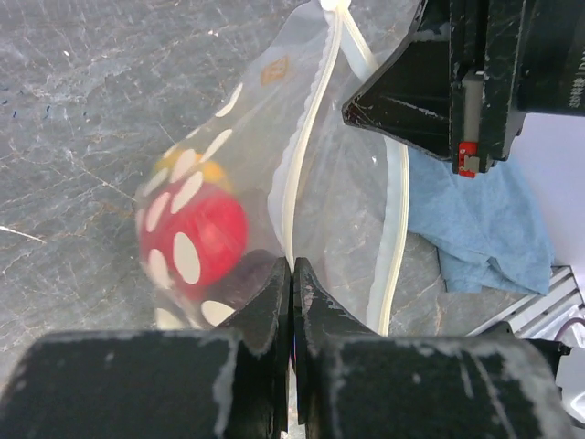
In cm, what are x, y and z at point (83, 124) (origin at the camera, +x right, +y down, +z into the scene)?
(-21.9, -9.6, 36.1)

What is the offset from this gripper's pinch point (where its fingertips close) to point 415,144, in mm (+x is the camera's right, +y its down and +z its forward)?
(67, -60, 46)

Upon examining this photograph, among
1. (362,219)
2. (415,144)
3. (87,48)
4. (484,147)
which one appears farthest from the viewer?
(362,219)

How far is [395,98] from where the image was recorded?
189 millimetres

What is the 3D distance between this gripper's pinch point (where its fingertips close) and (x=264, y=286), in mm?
39

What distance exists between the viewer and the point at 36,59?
0.354 metres

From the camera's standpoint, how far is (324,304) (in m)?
0.096

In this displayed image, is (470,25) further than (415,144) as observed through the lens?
No

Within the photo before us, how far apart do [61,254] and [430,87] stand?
0.343 metres

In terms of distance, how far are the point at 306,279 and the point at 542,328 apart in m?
0.645

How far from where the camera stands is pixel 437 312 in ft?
1.657

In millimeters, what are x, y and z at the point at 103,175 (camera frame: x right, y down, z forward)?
(-197, -44, 360)

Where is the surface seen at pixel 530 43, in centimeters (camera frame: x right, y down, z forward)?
(8.2, -6.2, 12.4)

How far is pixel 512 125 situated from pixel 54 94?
403 mm

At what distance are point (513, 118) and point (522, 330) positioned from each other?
1.819 ft

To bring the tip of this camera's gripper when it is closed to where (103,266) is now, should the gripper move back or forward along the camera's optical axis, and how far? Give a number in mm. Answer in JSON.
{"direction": "forward", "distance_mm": 196}

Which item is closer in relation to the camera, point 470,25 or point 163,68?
point 470,25

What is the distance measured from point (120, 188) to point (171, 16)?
0.724 feet

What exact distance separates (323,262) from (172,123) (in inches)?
9.45

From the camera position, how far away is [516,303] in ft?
1.892

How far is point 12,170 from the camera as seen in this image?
32.8cm

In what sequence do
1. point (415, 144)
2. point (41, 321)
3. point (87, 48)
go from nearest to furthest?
point (415, 144), point (41, 321), point (87, 48)

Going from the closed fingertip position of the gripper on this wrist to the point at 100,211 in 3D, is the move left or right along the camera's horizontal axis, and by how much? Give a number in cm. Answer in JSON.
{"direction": "left", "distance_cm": 19.4}

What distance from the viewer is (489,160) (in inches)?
6.07

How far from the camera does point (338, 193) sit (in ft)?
1.540

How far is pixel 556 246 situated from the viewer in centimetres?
65.7
